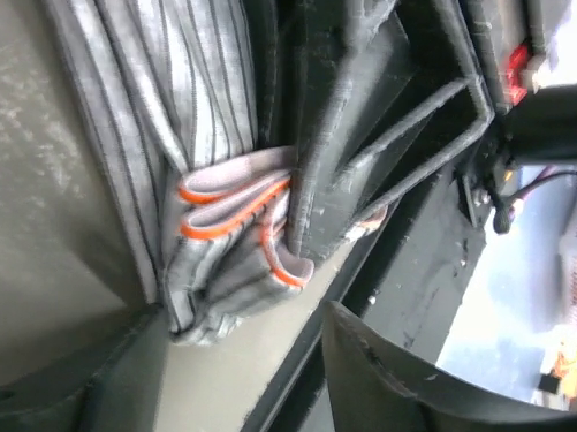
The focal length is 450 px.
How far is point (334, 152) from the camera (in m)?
0.130
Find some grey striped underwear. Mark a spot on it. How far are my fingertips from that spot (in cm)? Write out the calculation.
Where the fingertips would meet: pixel (241, 313), depth ≈ 14.9 cm
Grey striped underwear: pixel (157, 47), depth ≈ 11.7 cm
Ahead = object depth - fingertip depth = 11.7 - 14.9 = -3.2 cm
Right of the fingertips ≈ -2.2 cm
Down from the fingertips ≈ -7.3 cm
Straight-line distance = √(ahead² + right² + down²) = √((-3.2)² + (-2.2)² + (-7.3)²) = 8.3 cm
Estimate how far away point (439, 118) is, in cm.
14.4
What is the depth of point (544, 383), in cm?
66.2
